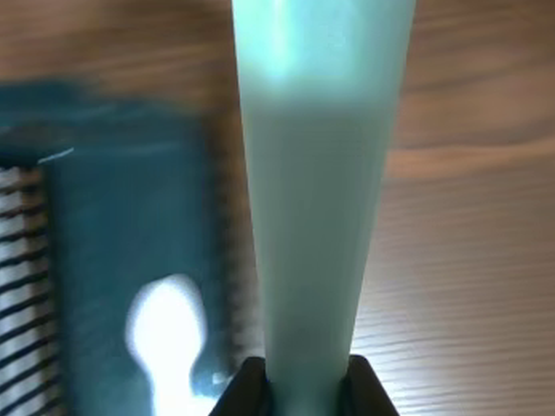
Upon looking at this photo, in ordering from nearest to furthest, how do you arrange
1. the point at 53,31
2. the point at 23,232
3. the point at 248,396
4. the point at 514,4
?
the point at 248,396
the point at 514,4
the point at 23,232
the point at 53,31

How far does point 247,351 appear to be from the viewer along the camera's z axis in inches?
11.86

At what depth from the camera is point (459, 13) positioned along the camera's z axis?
0.266 meters

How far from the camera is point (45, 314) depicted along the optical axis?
0.293 metres

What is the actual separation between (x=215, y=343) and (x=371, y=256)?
4.11 inches

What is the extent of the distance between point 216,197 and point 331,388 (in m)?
0.218

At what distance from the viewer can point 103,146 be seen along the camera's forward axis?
293mm

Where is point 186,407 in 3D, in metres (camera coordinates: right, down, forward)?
(-0.054, 0.119, 0.311)

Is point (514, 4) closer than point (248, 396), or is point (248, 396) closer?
point (248, 396)

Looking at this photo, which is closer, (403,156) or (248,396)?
(248,396)

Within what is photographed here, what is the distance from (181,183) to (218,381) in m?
0.118

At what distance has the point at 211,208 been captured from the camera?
0.975 feet

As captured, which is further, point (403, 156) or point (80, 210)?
point (80, 210)

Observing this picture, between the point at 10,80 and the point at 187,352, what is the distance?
192 millimetres

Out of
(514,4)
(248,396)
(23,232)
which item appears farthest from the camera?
(23,232)

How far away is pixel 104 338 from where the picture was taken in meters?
0.311

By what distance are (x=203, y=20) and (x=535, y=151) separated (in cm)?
19.2

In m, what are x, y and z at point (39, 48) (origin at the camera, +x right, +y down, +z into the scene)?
(-0.139, -0.093, 0.307)

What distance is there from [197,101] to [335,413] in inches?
9.24

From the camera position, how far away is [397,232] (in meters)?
0.282

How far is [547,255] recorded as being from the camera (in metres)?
0.269

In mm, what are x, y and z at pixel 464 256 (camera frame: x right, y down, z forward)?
(101, 26, 277)

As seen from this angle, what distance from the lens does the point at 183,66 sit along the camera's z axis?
0.294 meters
